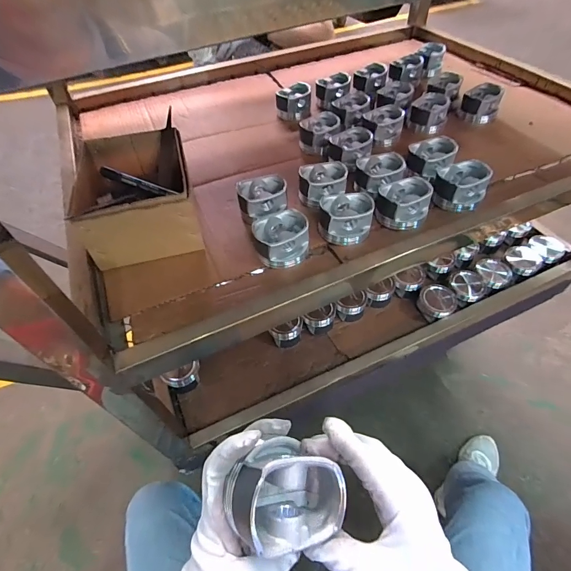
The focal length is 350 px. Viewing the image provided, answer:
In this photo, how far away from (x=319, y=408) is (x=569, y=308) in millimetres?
1267

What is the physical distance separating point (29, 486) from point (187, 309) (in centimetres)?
110.0

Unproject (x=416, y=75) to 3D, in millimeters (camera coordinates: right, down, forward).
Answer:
(300, -480, 800)

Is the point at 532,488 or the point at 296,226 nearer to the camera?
the point at 296,226

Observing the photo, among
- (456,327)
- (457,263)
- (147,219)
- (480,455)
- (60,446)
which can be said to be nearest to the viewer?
(147,219)

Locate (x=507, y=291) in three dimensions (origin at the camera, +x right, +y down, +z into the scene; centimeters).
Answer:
(49.0, 1.3, 77.2)

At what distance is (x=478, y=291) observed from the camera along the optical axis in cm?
77.9

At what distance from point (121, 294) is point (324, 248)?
28.8cm

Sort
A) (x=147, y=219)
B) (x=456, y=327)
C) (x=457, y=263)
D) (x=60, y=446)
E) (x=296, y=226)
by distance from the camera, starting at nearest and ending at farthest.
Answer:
(x=147, y=219)
(x=296, y=226)
(x=456, y=327)
(x=457, y=263)
(x=60, y=446)

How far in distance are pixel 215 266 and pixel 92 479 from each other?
0.98m

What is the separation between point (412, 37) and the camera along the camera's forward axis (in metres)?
1.00

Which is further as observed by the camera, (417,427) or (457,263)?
(417,427)

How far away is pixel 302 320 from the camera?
751 millimetres

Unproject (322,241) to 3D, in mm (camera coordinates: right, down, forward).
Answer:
(54, -64, 513)

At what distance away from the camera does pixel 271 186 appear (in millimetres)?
551

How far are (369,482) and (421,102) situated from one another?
2.285 feet

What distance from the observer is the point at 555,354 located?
4.011 feet

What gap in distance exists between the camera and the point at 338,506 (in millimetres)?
253

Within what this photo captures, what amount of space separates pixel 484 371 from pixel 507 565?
864mm

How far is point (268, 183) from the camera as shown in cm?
55.0

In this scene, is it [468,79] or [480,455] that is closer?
[468,79]

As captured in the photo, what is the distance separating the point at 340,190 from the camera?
21.85 inches

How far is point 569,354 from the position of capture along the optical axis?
1197mm
